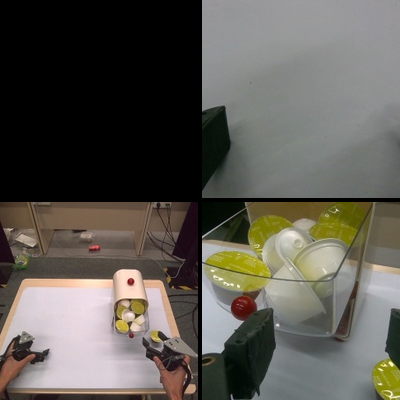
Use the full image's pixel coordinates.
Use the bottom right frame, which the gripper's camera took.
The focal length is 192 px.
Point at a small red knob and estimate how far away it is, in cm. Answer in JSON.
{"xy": [243, 307], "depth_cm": 12.8}
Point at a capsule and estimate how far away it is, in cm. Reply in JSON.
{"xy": [397, 387], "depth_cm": 17.1}
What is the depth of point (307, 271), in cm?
15.2
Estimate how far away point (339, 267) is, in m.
0.112
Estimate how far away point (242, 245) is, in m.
0.197
